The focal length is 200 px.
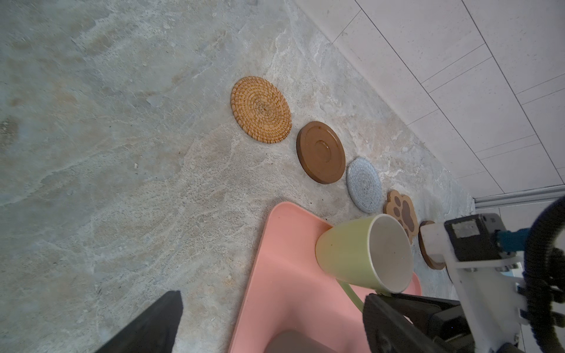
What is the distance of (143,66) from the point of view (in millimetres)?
241

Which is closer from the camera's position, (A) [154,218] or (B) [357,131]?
(A) [154,218]

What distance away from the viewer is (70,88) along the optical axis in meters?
0.199

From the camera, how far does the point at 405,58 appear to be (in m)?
0.490

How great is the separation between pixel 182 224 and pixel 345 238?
0.205m

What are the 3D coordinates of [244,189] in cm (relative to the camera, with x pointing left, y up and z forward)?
(3.9, -0.2, 27.1)

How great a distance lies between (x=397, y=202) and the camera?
0.451 m

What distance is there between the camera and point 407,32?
0.450m

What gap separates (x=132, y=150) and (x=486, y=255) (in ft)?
1.123

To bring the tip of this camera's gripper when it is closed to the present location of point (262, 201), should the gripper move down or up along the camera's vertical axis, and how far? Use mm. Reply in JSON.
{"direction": "up", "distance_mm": 33}

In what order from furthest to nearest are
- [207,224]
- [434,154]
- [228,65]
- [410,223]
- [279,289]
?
[434,154] > [410,223] > [228,65] > [279,289] > [207,224]

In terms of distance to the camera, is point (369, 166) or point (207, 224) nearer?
point (207, 224)

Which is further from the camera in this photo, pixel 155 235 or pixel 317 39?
pixel 317 39

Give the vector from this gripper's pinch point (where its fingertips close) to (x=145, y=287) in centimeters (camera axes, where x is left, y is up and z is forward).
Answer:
(12.4, -4.0, 10.0)

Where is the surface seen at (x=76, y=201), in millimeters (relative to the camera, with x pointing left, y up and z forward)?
(181, -11, 183)

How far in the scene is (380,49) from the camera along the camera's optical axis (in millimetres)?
489

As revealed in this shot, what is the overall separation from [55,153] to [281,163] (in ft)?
0.823

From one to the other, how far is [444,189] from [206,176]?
72.8cm

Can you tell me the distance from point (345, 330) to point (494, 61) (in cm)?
63.0

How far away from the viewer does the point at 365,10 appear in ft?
1.442

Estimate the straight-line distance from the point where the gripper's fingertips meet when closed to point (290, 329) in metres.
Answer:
0.204

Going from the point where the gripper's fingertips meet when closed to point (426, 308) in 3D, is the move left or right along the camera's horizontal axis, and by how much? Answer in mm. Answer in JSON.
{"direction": "right", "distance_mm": 156}

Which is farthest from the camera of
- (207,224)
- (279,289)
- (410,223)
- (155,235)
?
(410,223)

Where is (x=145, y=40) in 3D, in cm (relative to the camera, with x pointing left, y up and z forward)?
(16.0, 17.4, 24.9)

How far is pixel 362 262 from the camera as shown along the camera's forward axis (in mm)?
240

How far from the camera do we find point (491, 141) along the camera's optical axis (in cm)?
58.9

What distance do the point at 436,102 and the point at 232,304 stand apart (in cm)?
68.7
